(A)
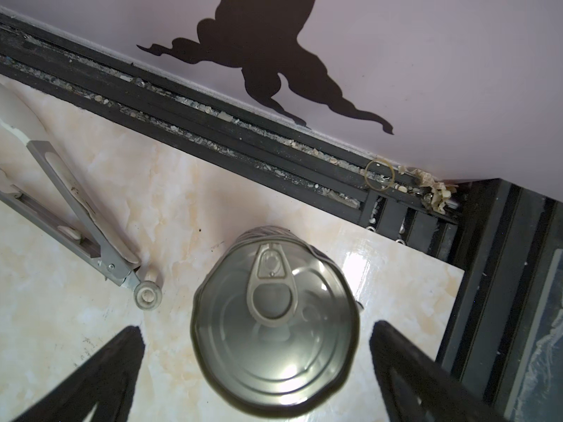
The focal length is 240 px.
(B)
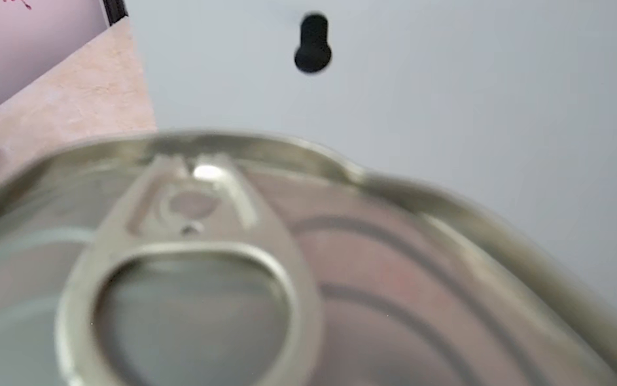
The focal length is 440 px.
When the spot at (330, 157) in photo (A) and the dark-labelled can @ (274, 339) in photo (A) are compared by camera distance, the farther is the spot at (330, 157) in photo (A).
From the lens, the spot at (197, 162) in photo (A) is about 20.9 centimeters away.
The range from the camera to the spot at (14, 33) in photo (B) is 69.2 centimeters.
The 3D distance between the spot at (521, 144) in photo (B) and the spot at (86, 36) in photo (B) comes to 86.9 centimeters.
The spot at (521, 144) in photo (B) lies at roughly 22.0 centimeters from the camera.
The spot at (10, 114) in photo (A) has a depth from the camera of 17.3 centimeters.
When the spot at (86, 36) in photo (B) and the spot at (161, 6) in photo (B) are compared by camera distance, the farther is the spot at (86, 36) in photo (B).
